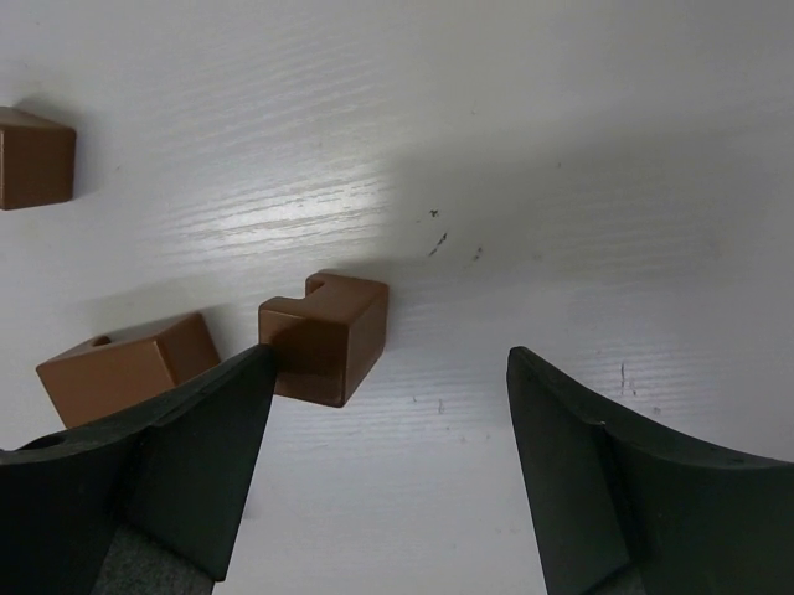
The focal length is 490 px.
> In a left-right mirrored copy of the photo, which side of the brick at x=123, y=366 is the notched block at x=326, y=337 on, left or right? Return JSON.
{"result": "left"}
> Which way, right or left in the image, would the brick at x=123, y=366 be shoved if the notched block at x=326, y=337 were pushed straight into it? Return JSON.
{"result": "left"}
